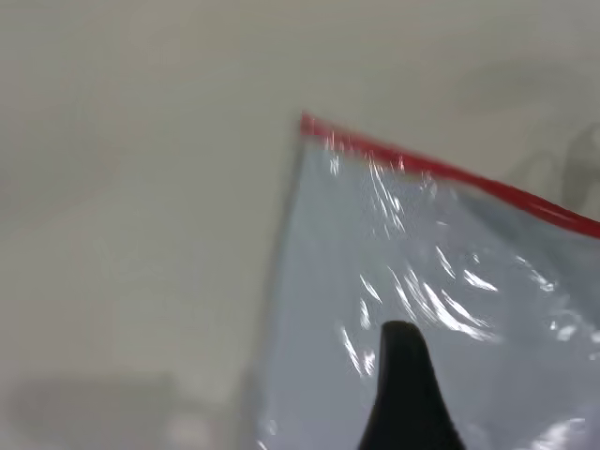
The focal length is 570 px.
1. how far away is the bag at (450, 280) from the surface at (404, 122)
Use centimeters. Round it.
13 cm
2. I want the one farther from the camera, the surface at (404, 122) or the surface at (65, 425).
The surface at (404, 122)
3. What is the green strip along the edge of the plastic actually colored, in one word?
Red
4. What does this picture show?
A clear, shiny plastic bag with a red strip along its top edge lies on a pale surface, with a dark gripper tip in front of it at the bottom of the view.
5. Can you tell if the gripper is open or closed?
Not clear from this view
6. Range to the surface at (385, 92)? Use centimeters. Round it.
46 cm
